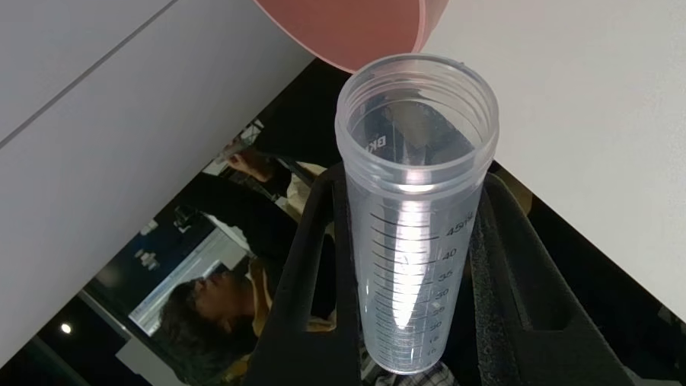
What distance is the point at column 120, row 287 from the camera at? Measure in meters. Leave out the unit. 2.539
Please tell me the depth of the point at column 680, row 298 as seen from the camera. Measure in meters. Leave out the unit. 0.354
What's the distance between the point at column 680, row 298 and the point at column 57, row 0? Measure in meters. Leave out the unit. 0.483
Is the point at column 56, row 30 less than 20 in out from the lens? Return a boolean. true
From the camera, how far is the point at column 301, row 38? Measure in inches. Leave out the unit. 11.0
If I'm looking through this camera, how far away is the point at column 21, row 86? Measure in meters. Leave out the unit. 0.349
